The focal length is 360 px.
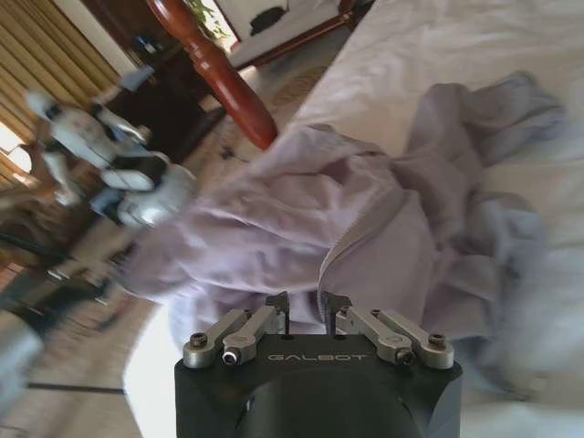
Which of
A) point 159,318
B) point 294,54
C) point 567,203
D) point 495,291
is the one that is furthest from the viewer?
point 294,54

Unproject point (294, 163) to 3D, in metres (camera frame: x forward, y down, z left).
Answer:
(0.549, -0.089, -0.010)

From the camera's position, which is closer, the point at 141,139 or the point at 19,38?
the point at 141,139

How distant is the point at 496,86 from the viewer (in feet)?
1.561

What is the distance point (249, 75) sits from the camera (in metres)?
4.479

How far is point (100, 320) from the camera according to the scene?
213.9 centimetres

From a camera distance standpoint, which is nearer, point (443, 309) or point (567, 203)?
point (443, 309)

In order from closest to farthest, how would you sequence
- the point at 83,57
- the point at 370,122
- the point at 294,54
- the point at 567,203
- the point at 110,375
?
the point at 567,203 < the point at 370,122 < the point at 110,375 < the point at 294,54 < the point at 83,57

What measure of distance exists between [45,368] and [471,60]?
2.542 m

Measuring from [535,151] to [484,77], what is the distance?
0.699 ft

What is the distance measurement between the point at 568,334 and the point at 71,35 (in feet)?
18.967

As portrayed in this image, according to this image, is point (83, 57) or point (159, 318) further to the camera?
point (83, 57)

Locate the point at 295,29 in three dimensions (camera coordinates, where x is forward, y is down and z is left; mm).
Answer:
(3253, -1760, -71)

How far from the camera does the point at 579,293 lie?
0.292 meters

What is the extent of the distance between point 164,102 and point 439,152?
352.1cm

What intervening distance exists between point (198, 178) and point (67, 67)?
313.2 cm

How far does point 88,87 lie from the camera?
4.719 meters

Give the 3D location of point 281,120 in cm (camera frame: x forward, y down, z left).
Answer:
(273.8, -77.2, 4.6)

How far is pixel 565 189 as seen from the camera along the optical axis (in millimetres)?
364

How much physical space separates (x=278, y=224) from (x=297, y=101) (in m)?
2.649

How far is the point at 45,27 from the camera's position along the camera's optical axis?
4.365m

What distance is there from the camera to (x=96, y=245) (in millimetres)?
3021

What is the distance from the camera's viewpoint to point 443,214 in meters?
0.340
